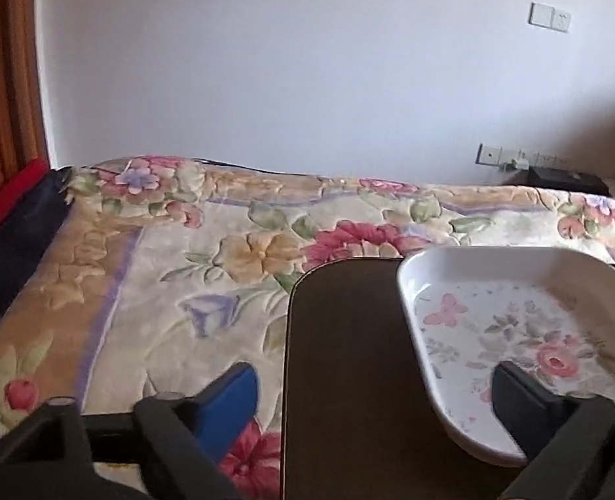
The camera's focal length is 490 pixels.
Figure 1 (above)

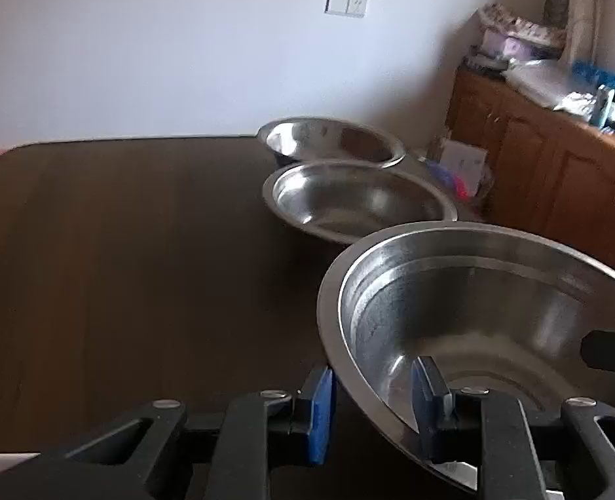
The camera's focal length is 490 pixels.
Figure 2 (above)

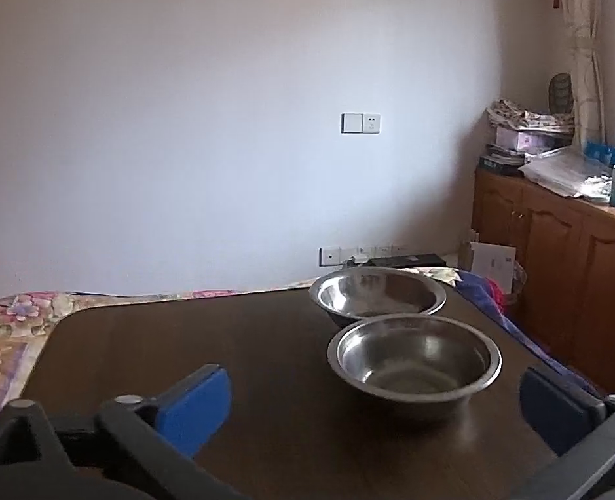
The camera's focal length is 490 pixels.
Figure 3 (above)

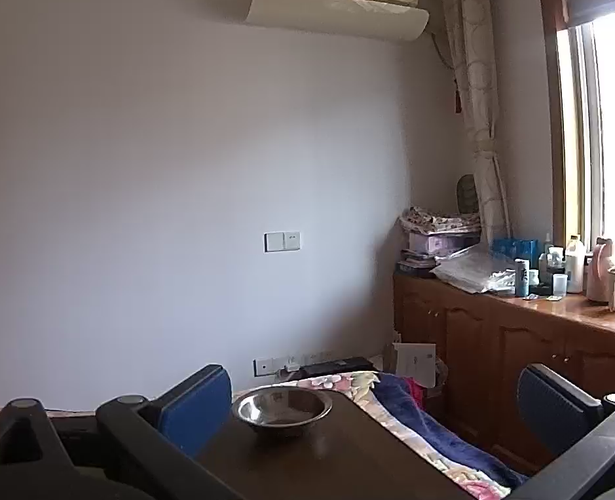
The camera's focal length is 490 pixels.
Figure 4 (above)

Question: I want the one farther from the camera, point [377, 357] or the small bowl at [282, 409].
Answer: point [377, 357]

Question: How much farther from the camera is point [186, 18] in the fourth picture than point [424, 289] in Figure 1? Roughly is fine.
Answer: 1716 mm

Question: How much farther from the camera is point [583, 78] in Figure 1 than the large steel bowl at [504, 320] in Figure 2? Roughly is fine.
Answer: 1328 mm

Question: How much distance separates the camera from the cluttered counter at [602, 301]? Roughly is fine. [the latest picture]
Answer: 1463 mm

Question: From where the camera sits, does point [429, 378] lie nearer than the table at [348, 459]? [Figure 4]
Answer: no

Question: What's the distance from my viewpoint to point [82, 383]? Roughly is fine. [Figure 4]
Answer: 1957 mm

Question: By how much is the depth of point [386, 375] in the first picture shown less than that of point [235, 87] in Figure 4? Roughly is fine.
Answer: 1867 mm

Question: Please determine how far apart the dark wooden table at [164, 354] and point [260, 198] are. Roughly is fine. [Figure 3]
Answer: 1592 mm

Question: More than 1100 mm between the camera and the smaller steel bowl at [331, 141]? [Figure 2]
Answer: no

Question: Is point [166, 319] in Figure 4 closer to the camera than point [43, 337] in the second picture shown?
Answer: no

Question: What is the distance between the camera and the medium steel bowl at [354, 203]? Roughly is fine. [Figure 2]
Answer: 360 mm

